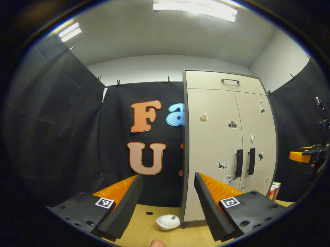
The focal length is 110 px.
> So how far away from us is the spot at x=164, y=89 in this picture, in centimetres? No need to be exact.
105 centimetres.
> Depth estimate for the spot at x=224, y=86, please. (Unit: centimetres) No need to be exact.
Depth: 51 centimetres.
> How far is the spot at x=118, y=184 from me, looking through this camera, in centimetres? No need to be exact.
Depth: 11 centimetres.
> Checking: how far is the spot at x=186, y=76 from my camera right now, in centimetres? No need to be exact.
56 centimetres, roughly.
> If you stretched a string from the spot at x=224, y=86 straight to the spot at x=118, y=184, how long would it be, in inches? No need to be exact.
That's roughly 25 inches.
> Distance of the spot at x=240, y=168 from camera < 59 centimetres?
Yes.
